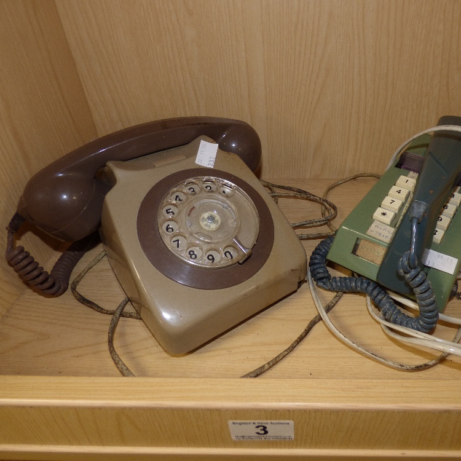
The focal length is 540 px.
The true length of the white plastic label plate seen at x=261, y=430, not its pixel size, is 2 inches.
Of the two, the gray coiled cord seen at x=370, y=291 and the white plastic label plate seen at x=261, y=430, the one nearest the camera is the white plastic label plate.
